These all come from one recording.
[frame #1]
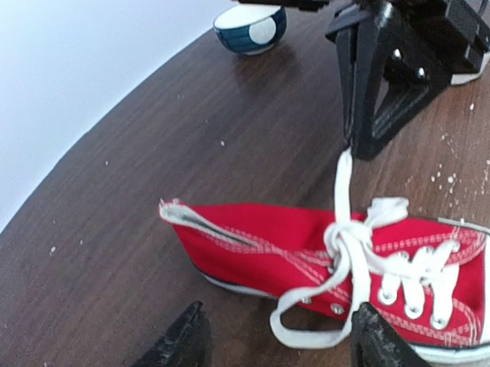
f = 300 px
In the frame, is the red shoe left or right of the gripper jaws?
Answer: right
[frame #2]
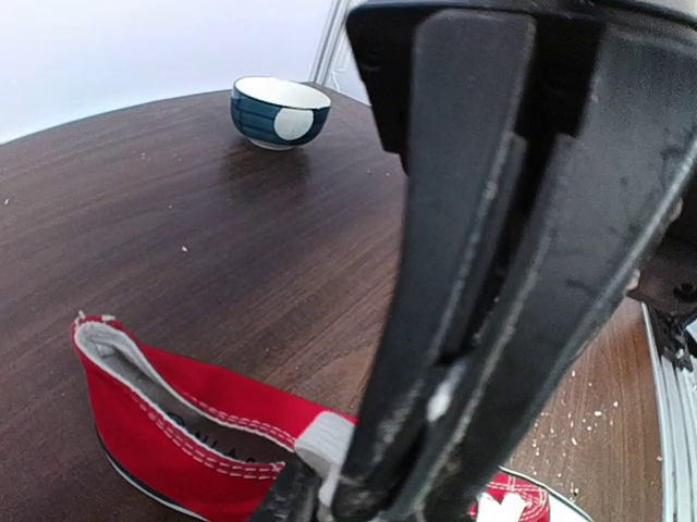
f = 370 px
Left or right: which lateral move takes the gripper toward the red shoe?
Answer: left
